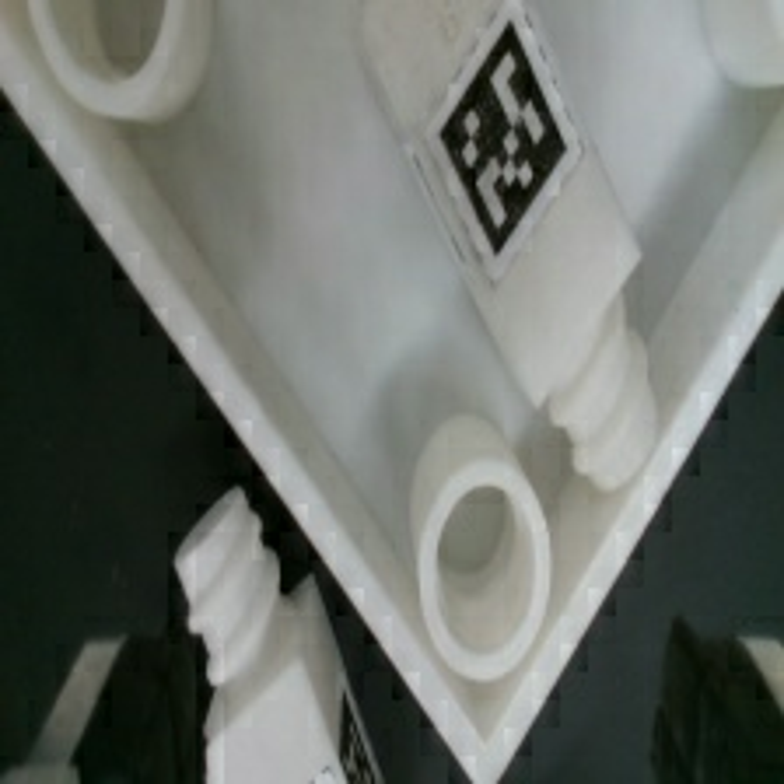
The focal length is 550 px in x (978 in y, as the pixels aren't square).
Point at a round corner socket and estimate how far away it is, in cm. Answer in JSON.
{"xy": [491, 561], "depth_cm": 16.0}
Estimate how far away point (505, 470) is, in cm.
13.5
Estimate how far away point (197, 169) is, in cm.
14.9
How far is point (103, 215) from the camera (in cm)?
12.5
